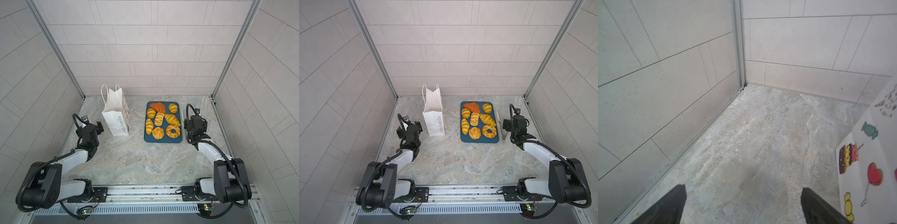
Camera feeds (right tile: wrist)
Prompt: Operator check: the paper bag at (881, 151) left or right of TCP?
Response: Right

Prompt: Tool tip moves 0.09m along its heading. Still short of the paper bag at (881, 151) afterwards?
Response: Nope

